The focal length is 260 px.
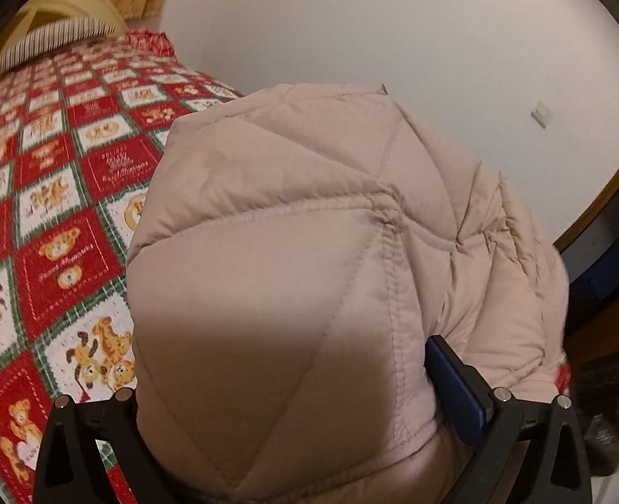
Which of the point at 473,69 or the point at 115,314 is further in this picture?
the point at 473,69

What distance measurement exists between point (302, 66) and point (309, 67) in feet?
0.131

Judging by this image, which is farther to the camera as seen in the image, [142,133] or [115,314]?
[142,133]

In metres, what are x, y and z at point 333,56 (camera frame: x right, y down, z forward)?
(0.102, -0.839, 0.872)

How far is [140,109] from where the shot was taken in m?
0.290

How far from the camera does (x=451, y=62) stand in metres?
0.652

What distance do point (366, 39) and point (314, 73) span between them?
29.0 centimetres

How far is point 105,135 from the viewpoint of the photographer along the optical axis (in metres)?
0.226

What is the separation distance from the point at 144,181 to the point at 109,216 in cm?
5.8

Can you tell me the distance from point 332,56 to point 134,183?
1058mm

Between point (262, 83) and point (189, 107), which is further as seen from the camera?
point (262, 83)

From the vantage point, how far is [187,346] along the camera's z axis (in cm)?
7.5

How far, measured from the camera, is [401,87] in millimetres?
810

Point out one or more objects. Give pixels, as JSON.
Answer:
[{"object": "beige quilted jacket", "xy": [309, 268]}, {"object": "bed", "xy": [48, 208]}]

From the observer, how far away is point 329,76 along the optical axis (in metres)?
0.935

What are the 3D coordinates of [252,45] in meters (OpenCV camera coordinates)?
(-0.297, -1.082, 1.004)

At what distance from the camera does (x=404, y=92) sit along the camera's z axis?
2.672ft

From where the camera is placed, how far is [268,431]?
71mm
